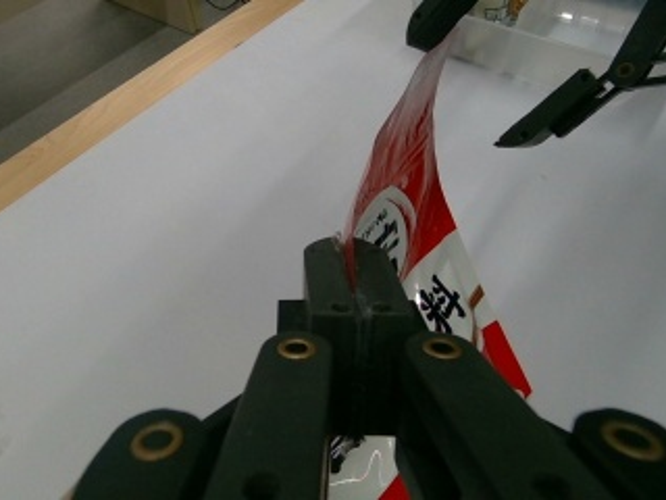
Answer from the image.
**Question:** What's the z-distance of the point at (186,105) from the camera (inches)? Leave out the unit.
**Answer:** 17.4

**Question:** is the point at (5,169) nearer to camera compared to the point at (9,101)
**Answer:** Yes

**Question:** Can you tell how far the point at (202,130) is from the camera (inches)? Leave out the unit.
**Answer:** 16.5

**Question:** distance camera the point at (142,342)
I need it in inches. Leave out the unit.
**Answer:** 11.7

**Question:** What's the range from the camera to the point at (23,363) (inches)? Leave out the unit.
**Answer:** 11.4

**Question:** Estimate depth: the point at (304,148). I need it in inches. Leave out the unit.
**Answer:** 15.8

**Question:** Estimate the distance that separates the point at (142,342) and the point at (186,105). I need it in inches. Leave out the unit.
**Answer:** 10.0

